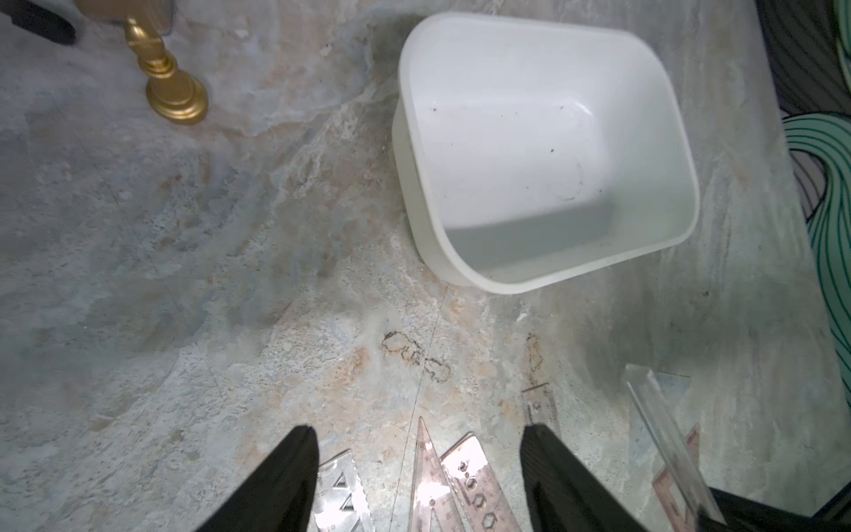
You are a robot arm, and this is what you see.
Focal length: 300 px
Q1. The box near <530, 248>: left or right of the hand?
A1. Right.

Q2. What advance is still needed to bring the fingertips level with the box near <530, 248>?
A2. About 0.176 m.

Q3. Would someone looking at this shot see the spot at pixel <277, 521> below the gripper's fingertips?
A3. Yes.

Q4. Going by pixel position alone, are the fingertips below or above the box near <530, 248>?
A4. Below.

